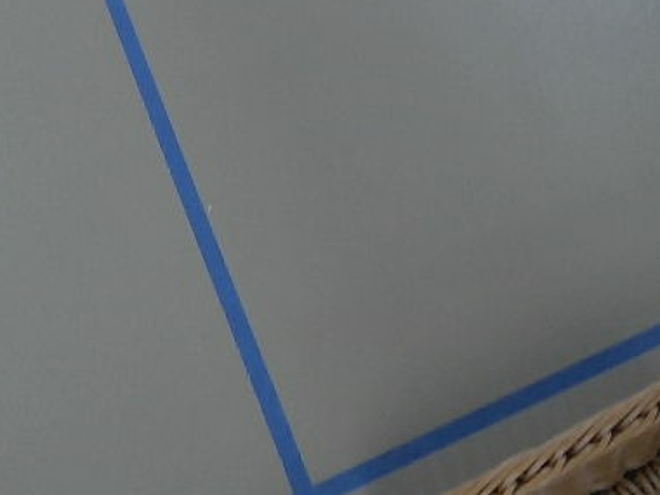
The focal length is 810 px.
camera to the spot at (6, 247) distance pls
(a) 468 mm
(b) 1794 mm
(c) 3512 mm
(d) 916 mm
(a) 468 mm
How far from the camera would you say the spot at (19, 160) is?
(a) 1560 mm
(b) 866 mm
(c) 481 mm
(c) 481 mm
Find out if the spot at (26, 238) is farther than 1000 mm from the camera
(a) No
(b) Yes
(a) No
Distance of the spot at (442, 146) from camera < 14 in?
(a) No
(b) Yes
(a) No
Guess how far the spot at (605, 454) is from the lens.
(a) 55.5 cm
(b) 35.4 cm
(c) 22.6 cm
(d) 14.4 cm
(b) 35.4 cm
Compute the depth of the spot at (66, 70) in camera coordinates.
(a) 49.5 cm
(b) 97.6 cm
(a) 49.5 cm
